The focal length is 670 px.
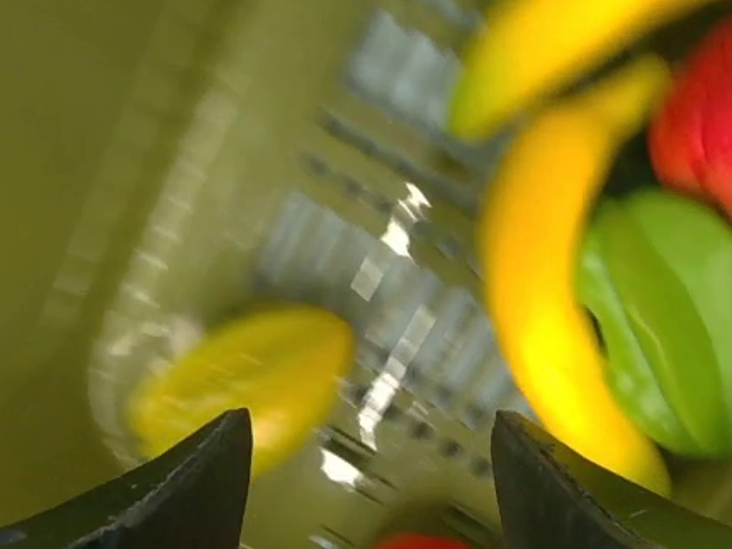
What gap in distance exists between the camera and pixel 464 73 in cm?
24.5

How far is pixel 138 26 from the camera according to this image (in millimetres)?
230

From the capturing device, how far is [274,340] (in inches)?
10.15

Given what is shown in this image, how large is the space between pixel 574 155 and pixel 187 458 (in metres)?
0.174

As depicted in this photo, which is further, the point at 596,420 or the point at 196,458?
the point at 596,420

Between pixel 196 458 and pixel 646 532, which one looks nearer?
pixel 646 532

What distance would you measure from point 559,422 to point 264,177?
0.155 m

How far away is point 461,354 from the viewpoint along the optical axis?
283mm

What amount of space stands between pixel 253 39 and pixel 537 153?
0.395 ft

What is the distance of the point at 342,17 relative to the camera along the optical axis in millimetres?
263

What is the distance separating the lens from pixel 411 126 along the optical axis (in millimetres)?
267

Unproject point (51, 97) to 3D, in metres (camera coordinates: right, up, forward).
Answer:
(-0.098, 0.055, 0.211)

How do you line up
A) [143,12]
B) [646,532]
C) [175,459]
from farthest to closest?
[143,12]
[175,459]
[646,532]

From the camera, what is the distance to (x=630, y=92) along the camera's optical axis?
0.234m

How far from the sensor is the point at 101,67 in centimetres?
22.3

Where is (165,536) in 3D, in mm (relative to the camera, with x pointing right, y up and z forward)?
(-28, -36, 90)

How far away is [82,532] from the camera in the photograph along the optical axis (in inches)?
2.95

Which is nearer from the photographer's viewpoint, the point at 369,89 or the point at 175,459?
the point at 175,459

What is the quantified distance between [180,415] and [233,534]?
0.140 m

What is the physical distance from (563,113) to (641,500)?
6.70 inches

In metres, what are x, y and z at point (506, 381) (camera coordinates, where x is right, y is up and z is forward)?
(0.060, -0.046, 0.281)

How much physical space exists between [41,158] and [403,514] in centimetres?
21.1

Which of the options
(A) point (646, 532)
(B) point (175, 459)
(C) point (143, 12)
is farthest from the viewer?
(C) point (143, 12)
